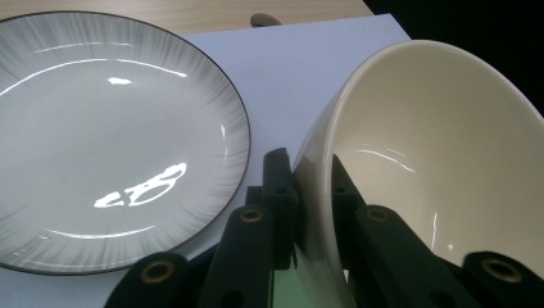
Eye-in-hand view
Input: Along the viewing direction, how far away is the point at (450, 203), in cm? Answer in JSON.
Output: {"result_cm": 12.7}
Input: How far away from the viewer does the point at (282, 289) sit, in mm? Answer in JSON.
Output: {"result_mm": 190}
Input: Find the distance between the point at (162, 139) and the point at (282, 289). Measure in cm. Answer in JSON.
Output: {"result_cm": 13.7}
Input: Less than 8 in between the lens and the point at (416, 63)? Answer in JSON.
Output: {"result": true}
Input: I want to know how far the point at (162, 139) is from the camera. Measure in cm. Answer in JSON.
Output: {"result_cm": 20.3}
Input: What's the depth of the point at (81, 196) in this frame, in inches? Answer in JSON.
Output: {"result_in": 6.6}
